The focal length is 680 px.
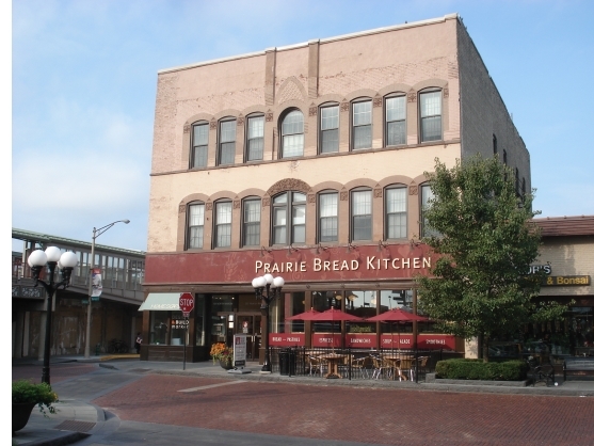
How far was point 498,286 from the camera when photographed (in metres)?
21.3

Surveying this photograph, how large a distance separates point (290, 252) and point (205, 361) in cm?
699

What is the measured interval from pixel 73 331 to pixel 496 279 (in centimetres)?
3279

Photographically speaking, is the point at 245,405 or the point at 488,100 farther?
the point at 488,100

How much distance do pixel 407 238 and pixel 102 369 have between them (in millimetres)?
14142

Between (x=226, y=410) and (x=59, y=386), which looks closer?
(x=226, y=410)

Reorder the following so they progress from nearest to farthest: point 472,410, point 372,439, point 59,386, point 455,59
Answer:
point 372,439, point 472,410, point 59,386, point 455,59

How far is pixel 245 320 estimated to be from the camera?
3103 cm

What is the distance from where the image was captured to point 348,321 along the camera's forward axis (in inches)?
1081

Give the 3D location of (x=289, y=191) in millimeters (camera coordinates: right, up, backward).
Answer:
(-324, 1371, -29527)

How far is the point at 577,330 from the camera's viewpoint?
25.4 m

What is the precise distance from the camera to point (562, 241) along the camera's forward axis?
997 inches

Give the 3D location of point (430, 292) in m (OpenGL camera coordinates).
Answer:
(4.31, -2.26, -21.81)

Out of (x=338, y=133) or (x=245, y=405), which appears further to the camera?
(x=338, y=133)

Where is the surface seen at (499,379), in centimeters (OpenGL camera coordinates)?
(601, -464, -1999)

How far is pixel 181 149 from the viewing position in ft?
107

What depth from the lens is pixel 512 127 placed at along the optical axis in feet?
123

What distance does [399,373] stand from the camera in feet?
71.8

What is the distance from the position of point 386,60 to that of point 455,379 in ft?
45.9

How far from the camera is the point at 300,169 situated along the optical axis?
29.3 meters

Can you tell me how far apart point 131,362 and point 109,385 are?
12.0 meters

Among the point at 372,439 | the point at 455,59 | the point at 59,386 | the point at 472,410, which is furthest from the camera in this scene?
the point at 455,59

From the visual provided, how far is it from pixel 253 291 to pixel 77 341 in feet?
68.2
